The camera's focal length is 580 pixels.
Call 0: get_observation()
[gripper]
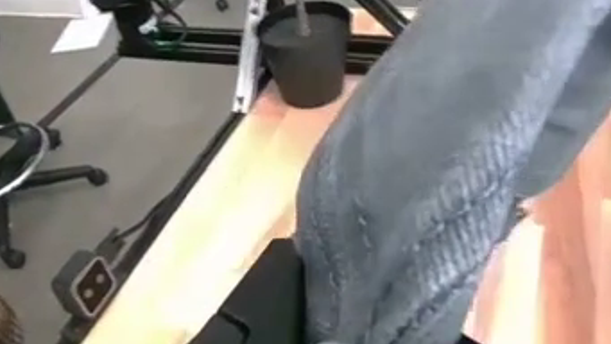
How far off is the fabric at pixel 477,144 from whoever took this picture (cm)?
7.5 cm
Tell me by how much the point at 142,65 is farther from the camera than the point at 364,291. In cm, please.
273.0 cm
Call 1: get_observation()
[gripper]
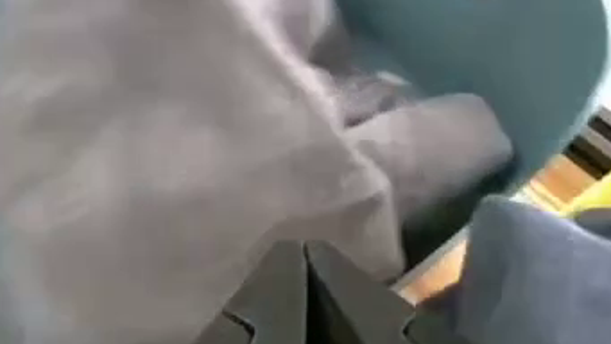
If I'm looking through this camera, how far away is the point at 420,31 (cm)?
27.2 cm
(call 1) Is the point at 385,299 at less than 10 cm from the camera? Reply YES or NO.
YES
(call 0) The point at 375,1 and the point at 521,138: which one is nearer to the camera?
The point at 521,138
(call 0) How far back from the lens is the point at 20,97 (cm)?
272.8 cm
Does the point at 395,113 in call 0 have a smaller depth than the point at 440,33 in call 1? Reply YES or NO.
YES
